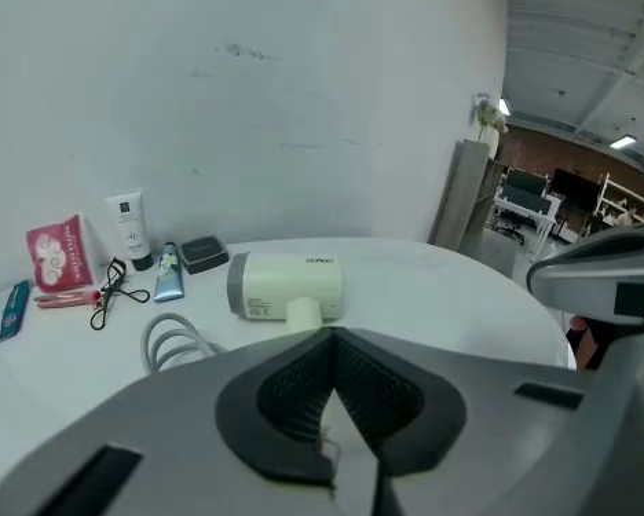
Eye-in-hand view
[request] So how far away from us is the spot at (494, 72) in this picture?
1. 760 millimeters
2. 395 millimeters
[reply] 1. 760 millimeters
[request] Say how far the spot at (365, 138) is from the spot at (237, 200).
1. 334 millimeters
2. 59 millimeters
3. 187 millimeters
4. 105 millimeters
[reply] 1. 334 millimeters
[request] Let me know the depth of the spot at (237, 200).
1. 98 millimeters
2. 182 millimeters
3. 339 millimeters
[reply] 3. 339 millimeters
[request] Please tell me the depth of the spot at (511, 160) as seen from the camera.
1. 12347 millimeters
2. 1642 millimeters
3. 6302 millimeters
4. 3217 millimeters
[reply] 4. 3217 millimeters
